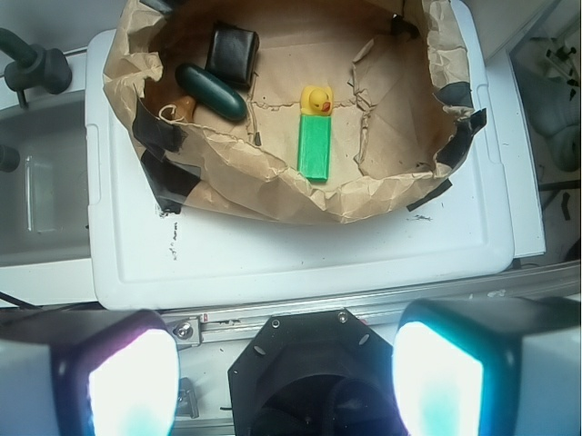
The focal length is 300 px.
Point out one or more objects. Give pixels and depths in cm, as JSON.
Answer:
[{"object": "yellow duck", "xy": [316, 99], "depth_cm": 27.4}, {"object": "green block", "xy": [315, 145], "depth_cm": 28.1}]

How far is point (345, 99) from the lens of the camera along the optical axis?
0.968 ft

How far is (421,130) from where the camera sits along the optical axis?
0.920ft

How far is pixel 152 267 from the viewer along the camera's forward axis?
0.957ft

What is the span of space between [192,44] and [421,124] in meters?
0.24

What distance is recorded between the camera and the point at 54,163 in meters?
0.37

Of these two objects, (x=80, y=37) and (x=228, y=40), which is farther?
(x=80, y=37)

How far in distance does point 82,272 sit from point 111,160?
119 millimetres

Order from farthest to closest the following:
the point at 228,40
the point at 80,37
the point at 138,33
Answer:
the point at 80,37 > the point at 228,40 > the point at 138,33

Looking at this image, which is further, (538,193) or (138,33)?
(538,193)

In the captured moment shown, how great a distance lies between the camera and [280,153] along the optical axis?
0.29 meters

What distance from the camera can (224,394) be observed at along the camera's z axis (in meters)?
0.28

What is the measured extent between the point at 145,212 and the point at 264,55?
19.9 centimetres

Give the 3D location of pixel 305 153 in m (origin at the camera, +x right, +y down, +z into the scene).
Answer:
(0.027, -0.065, 0.281)

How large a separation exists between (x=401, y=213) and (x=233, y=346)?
0.20m

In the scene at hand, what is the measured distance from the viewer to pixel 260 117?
0.30 metres

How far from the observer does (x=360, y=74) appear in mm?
292

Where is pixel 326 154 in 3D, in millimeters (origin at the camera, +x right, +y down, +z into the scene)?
(47, -63, 281)
